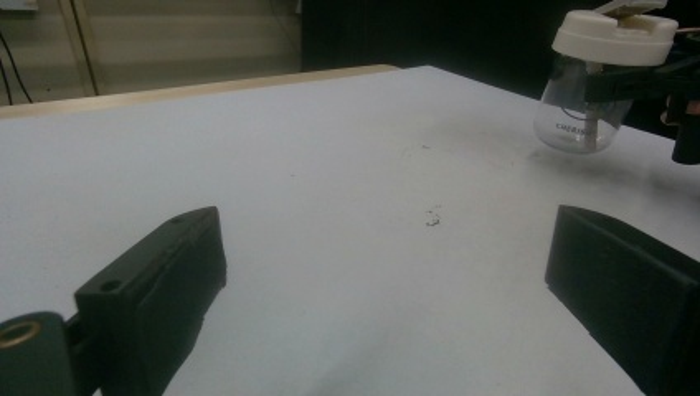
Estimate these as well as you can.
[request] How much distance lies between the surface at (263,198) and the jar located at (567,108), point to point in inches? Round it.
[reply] 11 inches
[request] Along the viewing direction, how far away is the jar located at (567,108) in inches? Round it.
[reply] 13 inches
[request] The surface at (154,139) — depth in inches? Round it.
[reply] 12 inches
